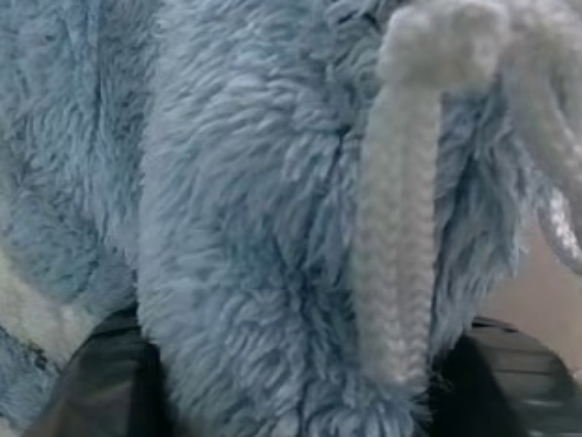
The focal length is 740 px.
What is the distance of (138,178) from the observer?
8.3cm

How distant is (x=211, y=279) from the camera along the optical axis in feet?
0.218

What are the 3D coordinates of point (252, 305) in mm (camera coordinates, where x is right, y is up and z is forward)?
(-3, -8, 65)

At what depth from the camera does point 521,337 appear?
0.230 ft

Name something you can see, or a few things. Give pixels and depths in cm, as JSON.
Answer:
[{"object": "fluffy light-blue towel", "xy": [241, 183], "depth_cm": 6.5}]

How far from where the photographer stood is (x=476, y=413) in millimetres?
65

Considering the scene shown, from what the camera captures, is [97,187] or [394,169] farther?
[97,187]

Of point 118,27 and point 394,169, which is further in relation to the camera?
point 118,27

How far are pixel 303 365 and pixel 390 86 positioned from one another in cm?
2.4

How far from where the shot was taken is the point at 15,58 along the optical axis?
0.088 m

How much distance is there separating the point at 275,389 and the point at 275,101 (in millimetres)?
25

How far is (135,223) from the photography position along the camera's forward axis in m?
0.084

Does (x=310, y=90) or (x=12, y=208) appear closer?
(x=310, y=90)

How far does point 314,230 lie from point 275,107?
0.011 m

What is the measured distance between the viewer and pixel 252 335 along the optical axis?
0.064 metres

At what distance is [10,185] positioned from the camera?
0.295 ft

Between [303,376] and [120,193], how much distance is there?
0.034m

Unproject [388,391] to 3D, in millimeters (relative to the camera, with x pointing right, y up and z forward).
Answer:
(9, -15, 65)
